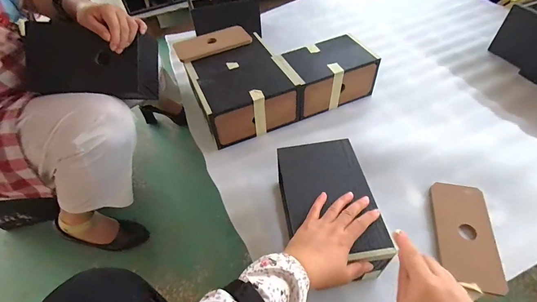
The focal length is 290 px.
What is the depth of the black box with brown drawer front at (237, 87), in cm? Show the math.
Edges: (252, 34), (292, 123)
Actual size ≈ 24.3 cm
Apparent size = √((292 − 252)² + (123 − 34)²) = 98 px
Distance from the camera = focal length × actual size ÷ apparent size = 290 × 24.3 ÷ 98 = 71.9 cm
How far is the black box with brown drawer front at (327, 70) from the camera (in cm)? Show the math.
Edges: (303, 87), (380, 62)
Actual size ≈ 20.7 cm
Apparent size = √((380 − 303)² + (87 − 62)²) = 81 px
Distance from the camera = focal length × actual size ÷ apparent size = 290 × 20.7 ÷ 81 = 74.1 cm
